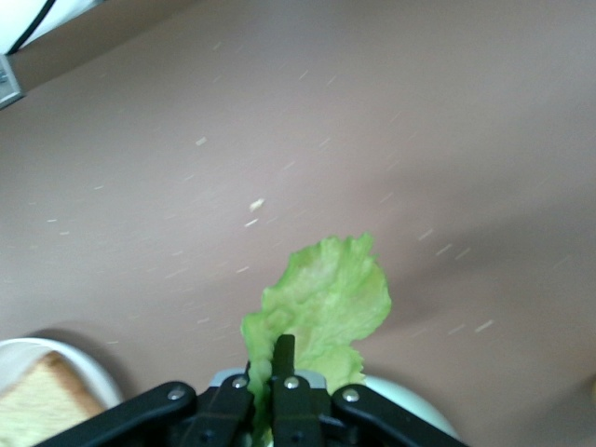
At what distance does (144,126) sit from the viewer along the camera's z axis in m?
0.34

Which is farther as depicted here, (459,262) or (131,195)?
(131,195)

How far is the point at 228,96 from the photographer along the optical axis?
0.32 m

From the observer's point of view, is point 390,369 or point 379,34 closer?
point 379,34

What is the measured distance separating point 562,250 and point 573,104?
116 mm

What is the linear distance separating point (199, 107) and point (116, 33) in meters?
0.11

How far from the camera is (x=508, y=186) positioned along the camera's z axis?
0.29 m

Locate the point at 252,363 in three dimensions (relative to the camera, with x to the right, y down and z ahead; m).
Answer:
(-0.017, 0.051, 0.132)

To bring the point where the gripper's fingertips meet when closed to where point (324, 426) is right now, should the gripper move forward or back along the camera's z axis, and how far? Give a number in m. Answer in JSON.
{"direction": "back", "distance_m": 0.058}

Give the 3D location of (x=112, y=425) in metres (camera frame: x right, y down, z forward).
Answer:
(-0.050, 0.054, 0.095)

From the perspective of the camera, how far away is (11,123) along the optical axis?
36.8 cm

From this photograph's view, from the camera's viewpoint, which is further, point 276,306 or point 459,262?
point 459,262

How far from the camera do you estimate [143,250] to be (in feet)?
1.19

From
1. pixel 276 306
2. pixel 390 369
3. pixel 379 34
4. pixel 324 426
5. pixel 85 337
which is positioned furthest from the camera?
pixel 85 337

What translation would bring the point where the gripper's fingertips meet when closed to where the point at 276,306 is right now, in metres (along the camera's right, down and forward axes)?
(-0.001, -0.020, 0.012)

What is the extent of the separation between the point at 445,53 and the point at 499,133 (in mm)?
78

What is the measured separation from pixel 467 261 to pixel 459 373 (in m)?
0.10

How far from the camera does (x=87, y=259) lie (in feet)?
1.23

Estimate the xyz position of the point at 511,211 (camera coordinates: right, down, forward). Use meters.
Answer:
(0.175, -0.011, 0.297)

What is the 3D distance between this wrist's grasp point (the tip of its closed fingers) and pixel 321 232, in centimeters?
17.4

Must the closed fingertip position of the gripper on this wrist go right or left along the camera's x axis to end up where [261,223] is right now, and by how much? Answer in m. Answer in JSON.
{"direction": "left", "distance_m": 0.026}

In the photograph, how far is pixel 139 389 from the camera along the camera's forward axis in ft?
1.27

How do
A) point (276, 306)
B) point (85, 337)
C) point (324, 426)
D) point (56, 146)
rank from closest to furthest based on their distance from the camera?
point (324, 426) < point (276, 306) < point (56, 146) < point (85, 337)

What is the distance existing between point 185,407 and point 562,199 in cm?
31.5

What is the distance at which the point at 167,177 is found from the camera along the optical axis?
34.6cm

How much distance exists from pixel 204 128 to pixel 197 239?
10.5 cm

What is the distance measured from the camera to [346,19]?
0.30 metres
